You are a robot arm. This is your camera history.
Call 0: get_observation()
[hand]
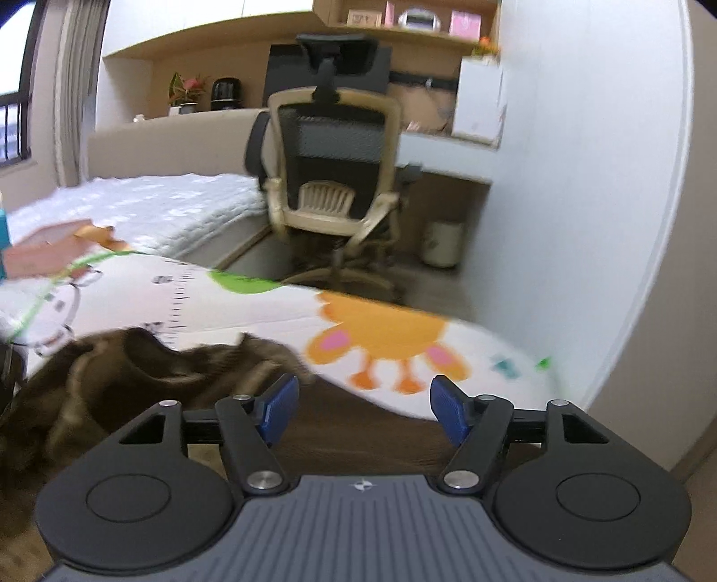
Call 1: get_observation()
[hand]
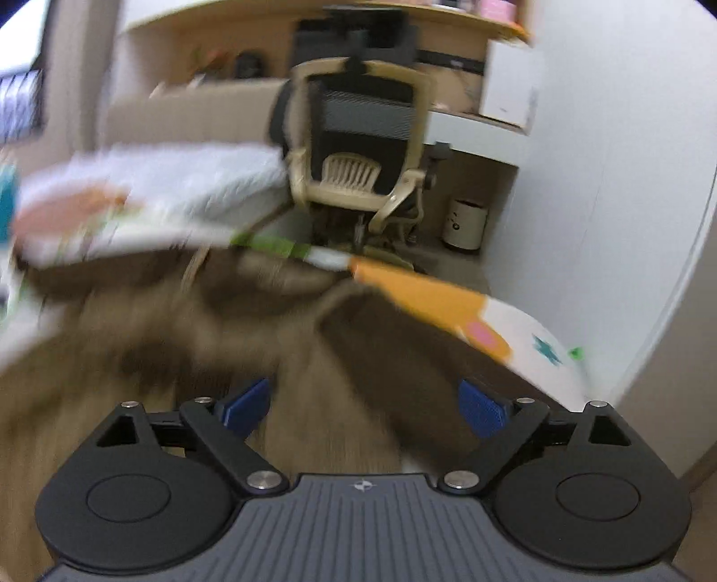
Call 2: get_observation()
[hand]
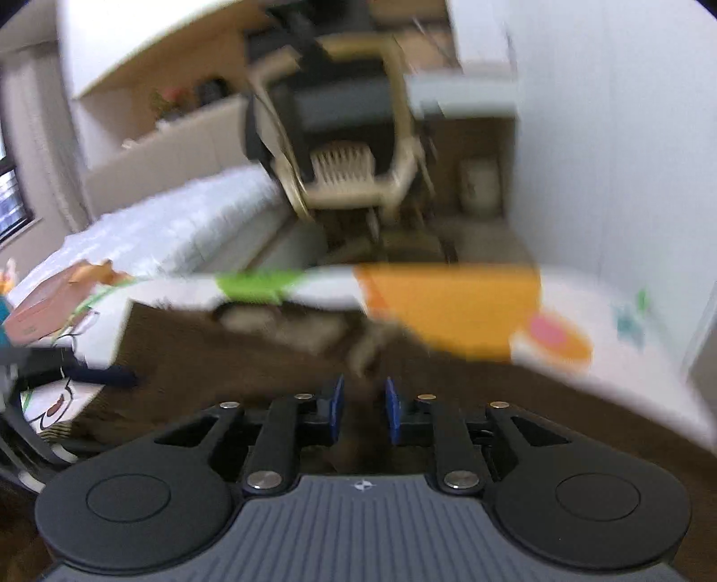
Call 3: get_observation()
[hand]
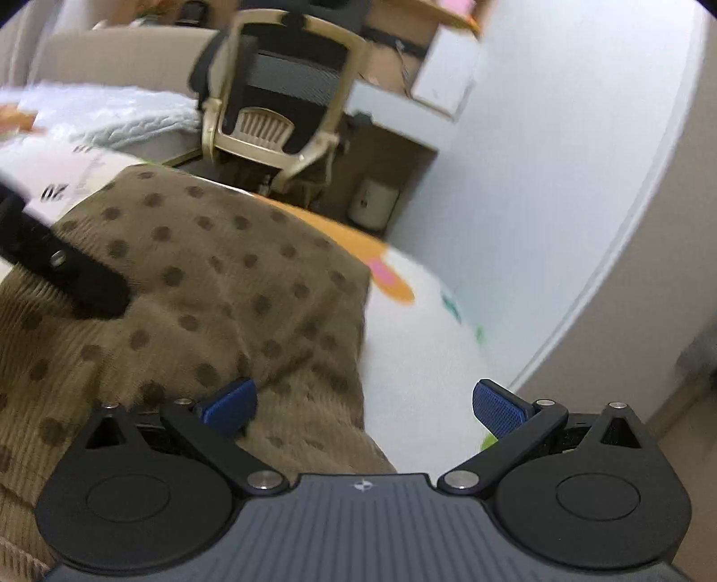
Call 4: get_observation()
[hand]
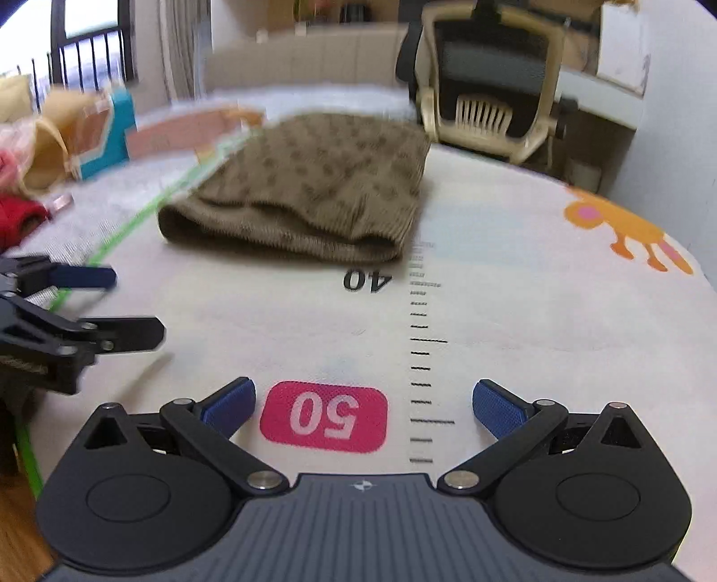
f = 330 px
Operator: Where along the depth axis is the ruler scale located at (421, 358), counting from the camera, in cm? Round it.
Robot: Looks like 13 cm.
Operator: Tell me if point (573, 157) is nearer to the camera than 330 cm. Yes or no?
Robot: yes
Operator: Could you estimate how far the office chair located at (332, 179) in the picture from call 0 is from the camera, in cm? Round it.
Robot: It's 112 cm away.
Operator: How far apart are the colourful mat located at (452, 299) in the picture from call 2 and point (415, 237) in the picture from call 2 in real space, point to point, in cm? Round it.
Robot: About 118 cm, straight-line.
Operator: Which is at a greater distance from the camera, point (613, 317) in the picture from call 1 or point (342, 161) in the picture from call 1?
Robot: Point (342, 161) in the picture from call 1, by depth.
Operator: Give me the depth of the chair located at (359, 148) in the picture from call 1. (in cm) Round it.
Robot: 106 cm from the camera.
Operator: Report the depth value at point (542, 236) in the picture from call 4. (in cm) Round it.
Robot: Around 22 cm.
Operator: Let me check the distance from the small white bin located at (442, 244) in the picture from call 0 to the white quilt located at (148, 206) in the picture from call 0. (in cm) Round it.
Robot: roughly 155 cm
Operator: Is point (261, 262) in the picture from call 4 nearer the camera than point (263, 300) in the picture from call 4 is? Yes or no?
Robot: no
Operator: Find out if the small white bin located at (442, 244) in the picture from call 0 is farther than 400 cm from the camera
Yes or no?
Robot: no
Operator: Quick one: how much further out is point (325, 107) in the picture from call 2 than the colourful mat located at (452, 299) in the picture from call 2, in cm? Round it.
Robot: It's 61 cm deeper.
